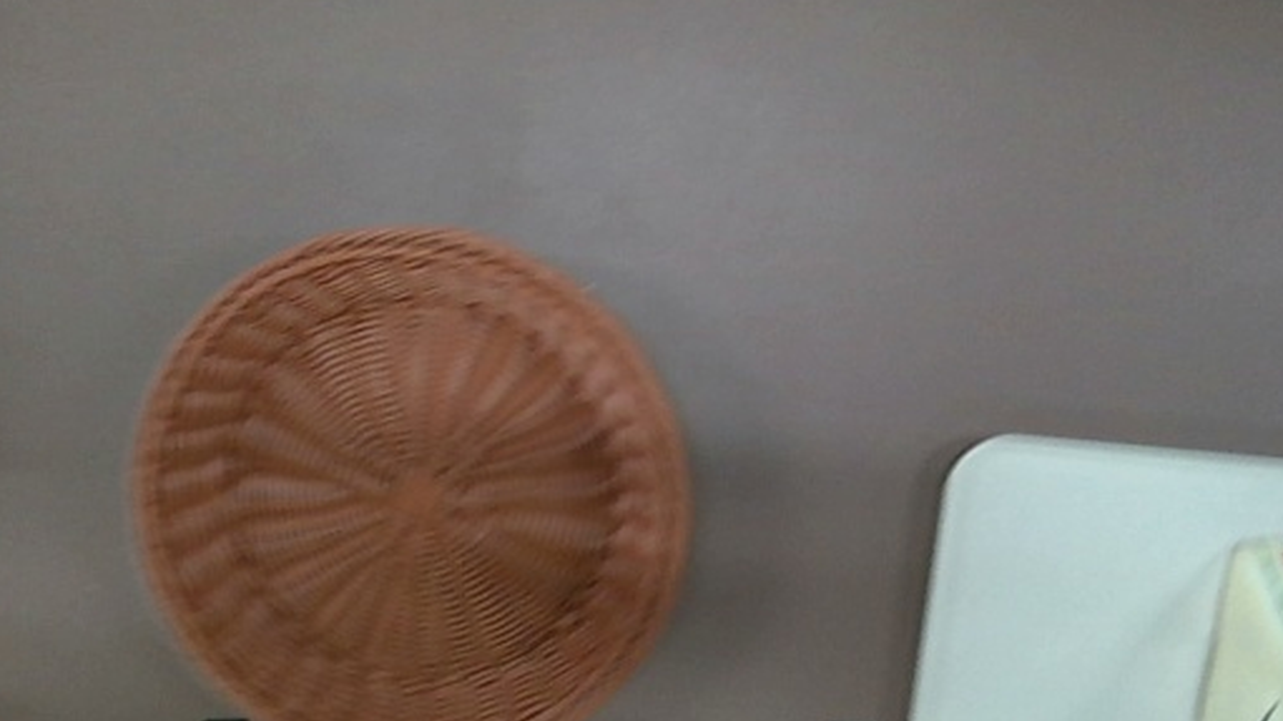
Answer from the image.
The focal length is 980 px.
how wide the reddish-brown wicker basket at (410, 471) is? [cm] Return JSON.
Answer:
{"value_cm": 28.9}
